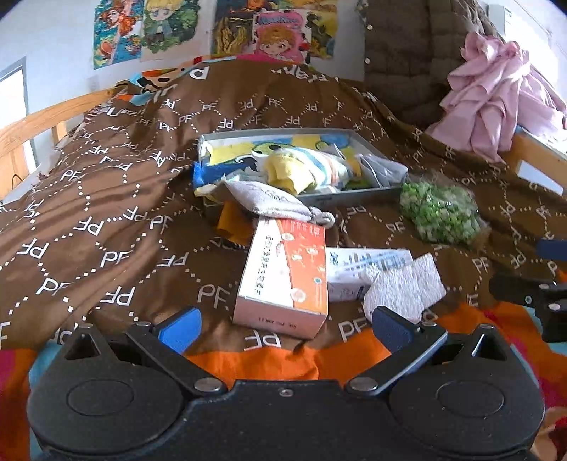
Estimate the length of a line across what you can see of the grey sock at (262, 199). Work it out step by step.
Real size ≈ 16.1 cm
Edges: (218, 184), (332, 225)
Size in the image = √((332 − 218)² + (225 − 184)²) = 121 px
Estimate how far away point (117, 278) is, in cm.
22.9
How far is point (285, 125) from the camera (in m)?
0.585
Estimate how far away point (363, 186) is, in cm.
43.9
